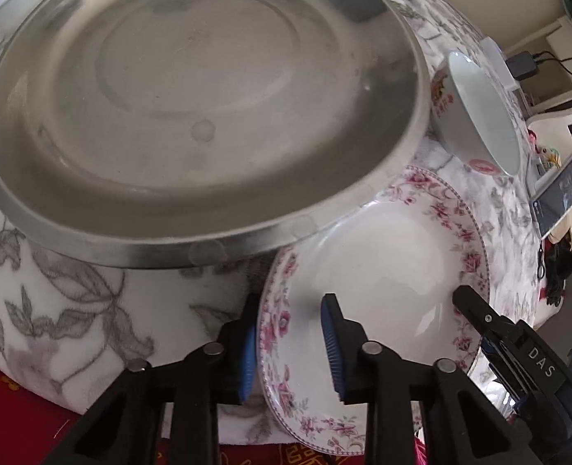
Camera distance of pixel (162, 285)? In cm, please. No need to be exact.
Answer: 11 cm from the camera.
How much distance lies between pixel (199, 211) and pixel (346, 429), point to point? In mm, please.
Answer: It comes to 149 mm.
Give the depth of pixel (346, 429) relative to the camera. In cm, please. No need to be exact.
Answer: 12 cm from the camera.
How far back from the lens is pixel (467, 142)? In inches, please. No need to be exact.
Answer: Approximately 5 in.
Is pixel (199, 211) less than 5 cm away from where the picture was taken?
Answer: no
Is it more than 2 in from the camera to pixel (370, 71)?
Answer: yes
